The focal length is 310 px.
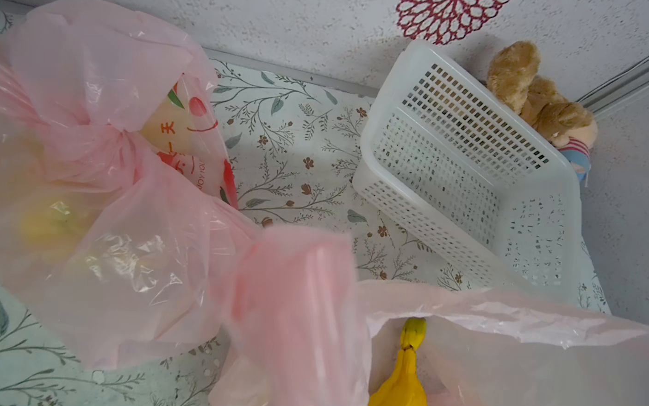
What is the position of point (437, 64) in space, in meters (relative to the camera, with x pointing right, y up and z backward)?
(0.173, 0.200, -0.484)

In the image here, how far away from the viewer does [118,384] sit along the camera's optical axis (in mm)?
279

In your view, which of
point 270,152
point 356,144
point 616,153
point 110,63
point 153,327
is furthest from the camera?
point 616,153

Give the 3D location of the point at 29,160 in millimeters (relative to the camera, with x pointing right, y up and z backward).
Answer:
(-224, 31, -231)

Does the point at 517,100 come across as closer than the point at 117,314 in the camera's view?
No

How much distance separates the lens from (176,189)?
238 mm

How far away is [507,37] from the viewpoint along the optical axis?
51.9 centimetres

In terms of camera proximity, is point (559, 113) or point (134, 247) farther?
point (559, 113)

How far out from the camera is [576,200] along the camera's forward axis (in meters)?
0.494

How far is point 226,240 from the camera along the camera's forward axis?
0.263 metres

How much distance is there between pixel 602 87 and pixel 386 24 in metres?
0.525

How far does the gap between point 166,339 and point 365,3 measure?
1.481 feet

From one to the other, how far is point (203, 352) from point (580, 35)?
0.724 m

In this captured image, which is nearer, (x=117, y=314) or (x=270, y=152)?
(x=117, y=314)

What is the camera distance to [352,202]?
17.62 inches

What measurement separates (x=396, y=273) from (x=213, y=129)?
29.1 centimetres

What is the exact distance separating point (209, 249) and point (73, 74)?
0.141 m

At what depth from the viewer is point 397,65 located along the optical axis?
42.9 centimetres

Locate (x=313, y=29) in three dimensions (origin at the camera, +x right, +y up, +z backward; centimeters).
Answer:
(-1.8, 24.2, -46.5)

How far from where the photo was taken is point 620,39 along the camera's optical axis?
0.555 metres

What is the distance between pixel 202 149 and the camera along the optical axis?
31.8cm

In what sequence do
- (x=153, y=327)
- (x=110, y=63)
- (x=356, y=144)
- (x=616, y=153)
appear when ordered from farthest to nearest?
1. (x=616, y=153)
2. (x=356, y=144)
3. (x=153, y=327)
4. (x=110, y=63)

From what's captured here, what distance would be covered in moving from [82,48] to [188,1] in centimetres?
26.1
